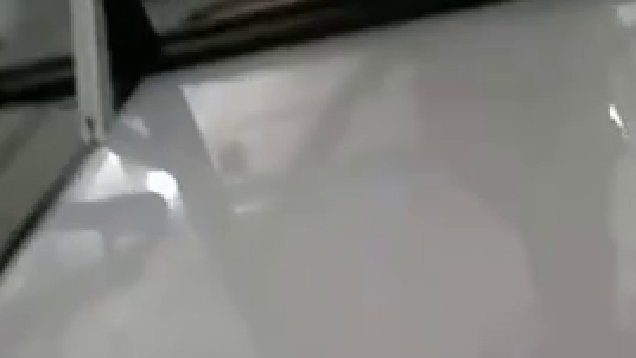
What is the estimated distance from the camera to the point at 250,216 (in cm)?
47.2

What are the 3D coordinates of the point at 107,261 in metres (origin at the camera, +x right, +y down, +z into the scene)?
(-0.126, 0.052, 0.481)

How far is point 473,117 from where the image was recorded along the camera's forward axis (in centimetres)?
49.4

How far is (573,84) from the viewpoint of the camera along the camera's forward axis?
0.490 metres

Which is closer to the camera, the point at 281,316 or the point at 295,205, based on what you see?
the point at 281,316

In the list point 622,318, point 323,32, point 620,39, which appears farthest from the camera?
point 323,32

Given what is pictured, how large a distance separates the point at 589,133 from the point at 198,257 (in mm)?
238

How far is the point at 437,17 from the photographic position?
0.657 meters

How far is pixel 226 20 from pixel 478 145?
1.213ft

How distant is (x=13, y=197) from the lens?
1.977ft

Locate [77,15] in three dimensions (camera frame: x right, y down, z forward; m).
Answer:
(-0.196, -0.132, 0.683)

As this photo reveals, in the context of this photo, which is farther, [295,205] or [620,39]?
[620,39]

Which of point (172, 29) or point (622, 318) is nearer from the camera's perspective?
point (622, 318)

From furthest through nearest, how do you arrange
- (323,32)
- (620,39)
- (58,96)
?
(58,96)
(323,32)
(620,39)

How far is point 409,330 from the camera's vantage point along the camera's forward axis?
0.344 m

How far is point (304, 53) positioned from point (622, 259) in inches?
15.39

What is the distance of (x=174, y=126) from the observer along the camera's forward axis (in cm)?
62.2

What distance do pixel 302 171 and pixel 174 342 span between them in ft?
0.505

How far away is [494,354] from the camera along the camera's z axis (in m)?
0.314

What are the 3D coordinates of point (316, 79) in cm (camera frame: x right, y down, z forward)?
(0.1, -7.7, 62.1)

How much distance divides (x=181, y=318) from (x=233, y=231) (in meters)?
0.075

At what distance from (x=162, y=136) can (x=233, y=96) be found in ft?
0.220

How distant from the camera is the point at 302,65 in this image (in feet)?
2.142
